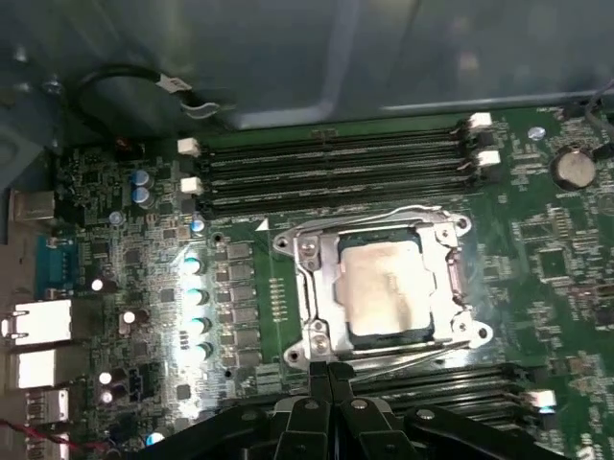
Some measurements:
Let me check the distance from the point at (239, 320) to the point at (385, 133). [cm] around 12.2cm
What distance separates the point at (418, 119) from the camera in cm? around 20.7cm
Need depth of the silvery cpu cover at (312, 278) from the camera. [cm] around 18.6cm
